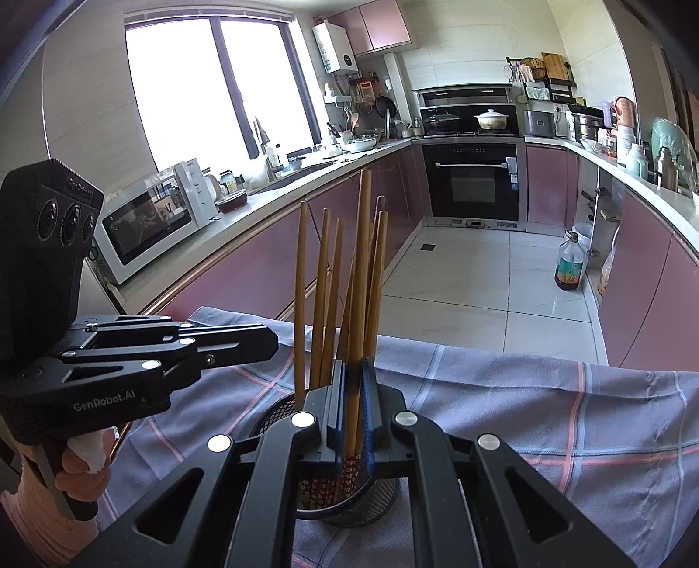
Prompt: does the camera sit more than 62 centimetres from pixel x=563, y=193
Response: Yes.

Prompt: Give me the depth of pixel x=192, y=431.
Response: ~26.3 centimetres.

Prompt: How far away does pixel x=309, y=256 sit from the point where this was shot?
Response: ~102.8 centimetres.

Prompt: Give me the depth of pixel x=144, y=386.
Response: ~6.8 centimetres.

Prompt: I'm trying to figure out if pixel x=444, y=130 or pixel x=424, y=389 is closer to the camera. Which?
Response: Pixel x=424, y=389.

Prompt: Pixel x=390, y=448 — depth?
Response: ~7.1 centimetres.

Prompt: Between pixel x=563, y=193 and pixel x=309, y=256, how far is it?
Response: ~192.9 centimetres.

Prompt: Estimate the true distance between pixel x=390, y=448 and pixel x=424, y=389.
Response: ~19.5 centimetres.

